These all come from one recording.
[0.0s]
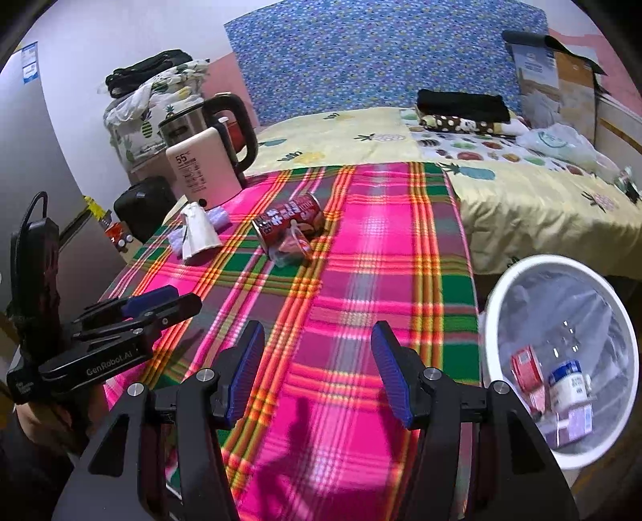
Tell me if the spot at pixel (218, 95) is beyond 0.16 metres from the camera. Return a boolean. true
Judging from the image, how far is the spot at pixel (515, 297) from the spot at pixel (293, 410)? ~0.267 metres
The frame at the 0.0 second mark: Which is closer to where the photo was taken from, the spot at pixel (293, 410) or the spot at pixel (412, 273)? the spot at pixel (293, 410)
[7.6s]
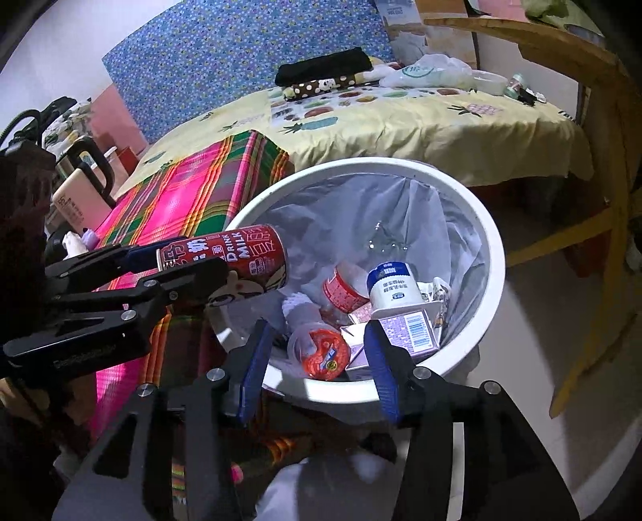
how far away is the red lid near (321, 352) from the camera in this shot ~0.167 metres
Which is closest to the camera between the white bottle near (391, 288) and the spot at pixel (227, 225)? the white bottle near (391, 288)
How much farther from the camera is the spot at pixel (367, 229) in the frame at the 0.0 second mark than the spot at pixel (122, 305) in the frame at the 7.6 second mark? 0.223 metres
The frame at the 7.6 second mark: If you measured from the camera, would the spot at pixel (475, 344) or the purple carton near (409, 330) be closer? the spot at pixel (475, 344)
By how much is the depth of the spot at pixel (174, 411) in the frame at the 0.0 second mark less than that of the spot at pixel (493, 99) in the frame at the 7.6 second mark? 0.469 metres
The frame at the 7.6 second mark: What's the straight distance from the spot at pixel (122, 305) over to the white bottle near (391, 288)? ~0.193 metres
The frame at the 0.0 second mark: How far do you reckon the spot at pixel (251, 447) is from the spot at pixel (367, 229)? ~0.275 metres
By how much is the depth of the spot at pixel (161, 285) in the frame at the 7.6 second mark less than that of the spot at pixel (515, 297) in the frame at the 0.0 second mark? 0.108 metres
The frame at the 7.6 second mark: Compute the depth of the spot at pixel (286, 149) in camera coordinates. ~0.525 metres
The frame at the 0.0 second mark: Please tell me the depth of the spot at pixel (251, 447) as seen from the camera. ~0.150 metres
